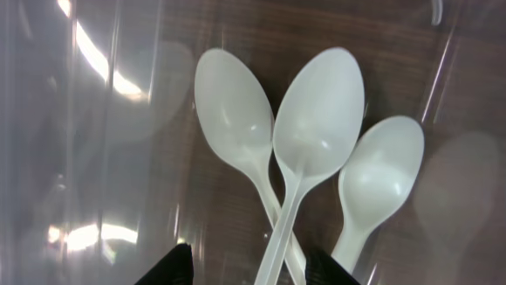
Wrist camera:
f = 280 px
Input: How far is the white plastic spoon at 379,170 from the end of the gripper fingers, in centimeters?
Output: about 7.9 cm
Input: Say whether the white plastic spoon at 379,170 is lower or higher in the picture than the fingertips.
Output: higher
